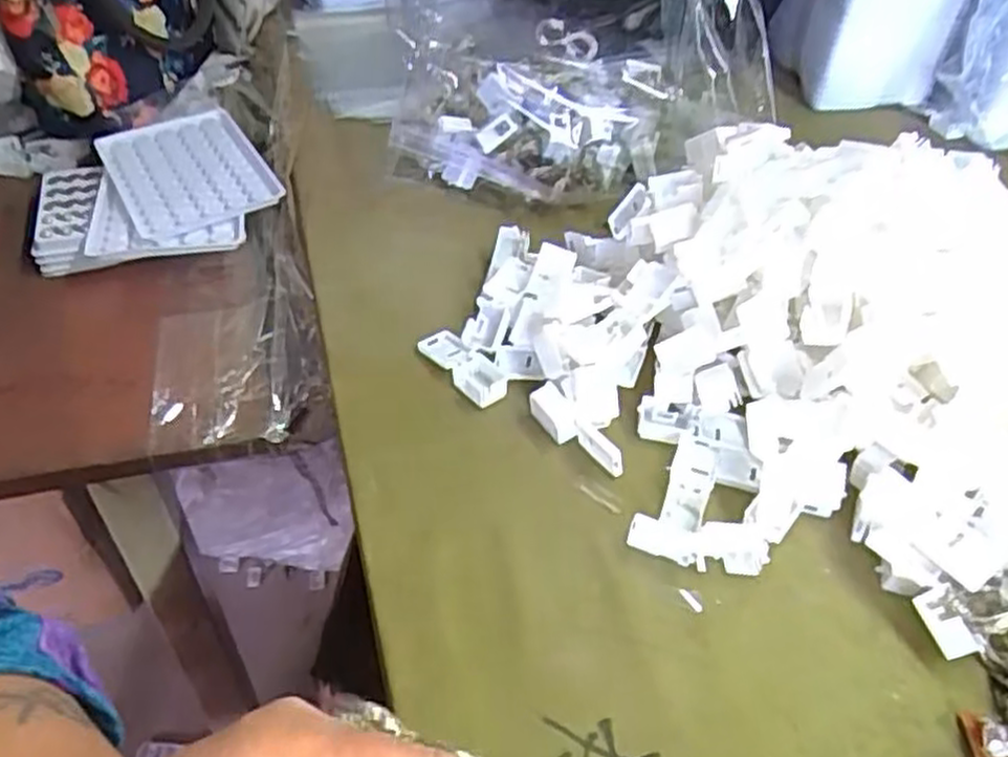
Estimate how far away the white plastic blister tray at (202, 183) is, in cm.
55.2
